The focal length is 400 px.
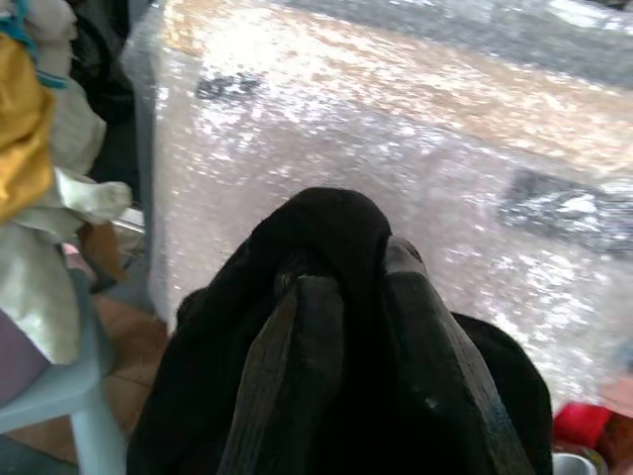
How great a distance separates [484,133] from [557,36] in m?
0.074

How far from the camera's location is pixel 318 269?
0.282 ft

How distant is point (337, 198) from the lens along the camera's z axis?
0.331ft

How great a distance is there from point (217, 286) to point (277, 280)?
2.3 centimetres

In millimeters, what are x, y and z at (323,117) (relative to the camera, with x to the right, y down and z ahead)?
(6, -97, 338)

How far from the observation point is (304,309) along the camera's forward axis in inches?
2.63

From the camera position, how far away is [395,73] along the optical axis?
0.307 metres

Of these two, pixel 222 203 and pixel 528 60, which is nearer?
pixel 528 60

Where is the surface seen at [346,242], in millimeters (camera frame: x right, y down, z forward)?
(6, 2, 87)

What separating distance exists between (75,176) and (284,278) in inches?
15.83

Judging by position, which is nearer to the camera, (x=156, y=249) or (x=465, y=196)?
(x=465, y=196)

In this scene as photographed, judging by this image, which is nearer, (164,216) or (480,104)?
(480,104)

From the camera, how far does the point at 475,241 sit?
32.1cm

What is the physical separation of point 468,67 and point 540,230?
0.435 ft

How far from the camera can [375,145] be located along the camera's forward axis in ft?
1.088

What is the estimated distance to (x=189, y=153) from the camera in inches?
15.72

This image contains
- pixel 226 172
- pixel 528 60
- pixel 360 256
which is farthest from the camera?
pixel 226 172

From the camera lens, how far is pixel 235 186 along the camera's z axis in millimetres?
389

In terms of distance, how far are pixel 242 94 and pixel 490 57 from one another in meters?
0.201

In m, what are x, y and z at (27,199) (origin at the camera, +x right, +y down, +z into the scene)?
(-0.278, -0.032, 0.383)

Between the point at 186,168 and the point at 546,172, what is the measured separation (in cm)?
32.3

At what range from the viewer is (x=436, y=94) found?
0.302 meters

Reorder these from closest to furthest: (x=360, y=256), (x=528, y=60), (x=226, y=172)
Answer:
(x=360, y=256) → (x=528, y=60) → (x=226, y=172)
